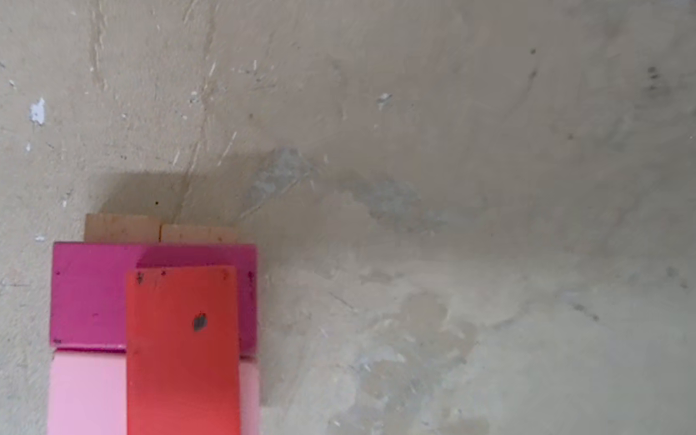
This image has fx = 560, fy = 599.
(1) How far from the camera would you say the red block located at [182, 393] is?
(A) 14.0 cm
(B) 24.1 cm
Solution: A
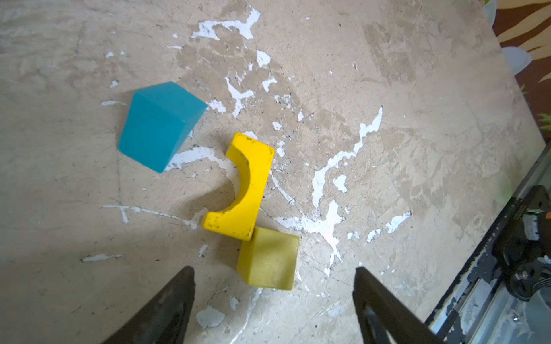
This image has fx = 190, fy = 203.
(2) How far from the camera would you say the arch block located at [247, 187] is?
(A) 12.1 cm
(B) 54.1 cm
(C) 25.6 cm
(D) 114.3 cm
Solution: A
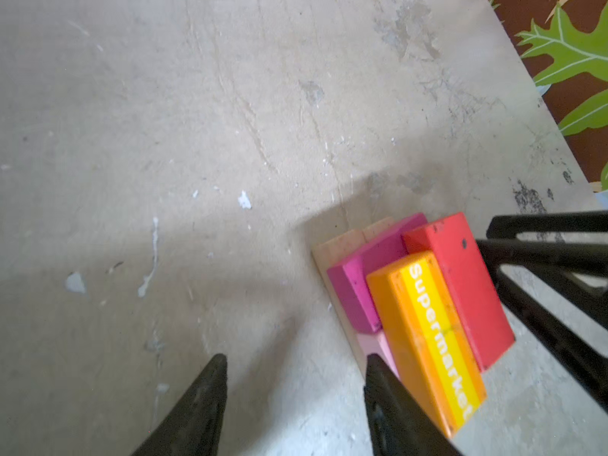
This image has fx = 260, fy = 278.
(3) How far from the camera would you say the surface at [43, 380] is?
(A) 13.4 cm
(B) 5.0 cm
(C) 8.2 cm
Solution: C
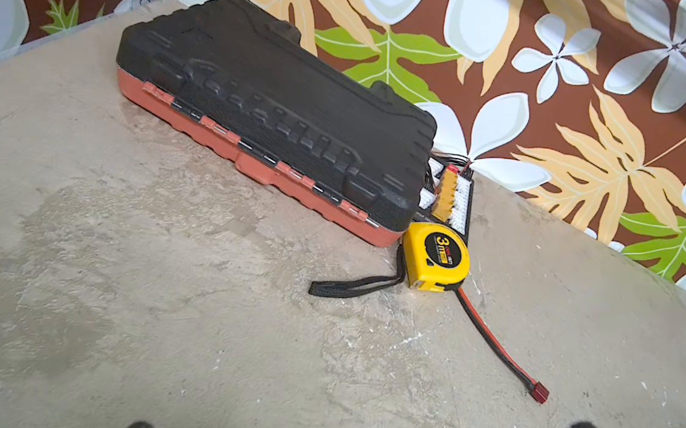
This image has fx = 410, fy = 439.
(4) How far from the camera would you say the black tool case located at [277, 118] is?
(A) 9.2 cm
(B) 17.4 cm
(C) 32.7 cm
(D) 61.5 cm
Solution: C
